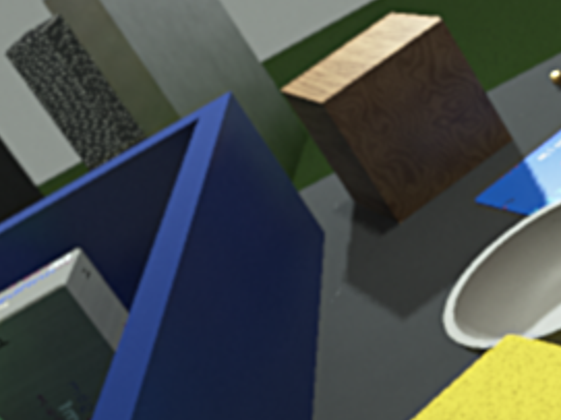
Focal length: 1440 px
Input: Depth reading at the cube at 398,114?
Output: approximately 58.2 centimeters
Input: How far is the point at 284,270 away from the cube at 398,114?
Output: approximately 8.5 centimeters
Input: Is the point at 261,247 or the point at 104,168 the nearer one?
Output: the point at 261,247
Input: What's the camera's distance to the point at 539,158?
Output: approximately 56.0 centimeters
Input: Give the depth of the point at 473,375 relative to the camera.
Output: approximately 36.7 centimeters
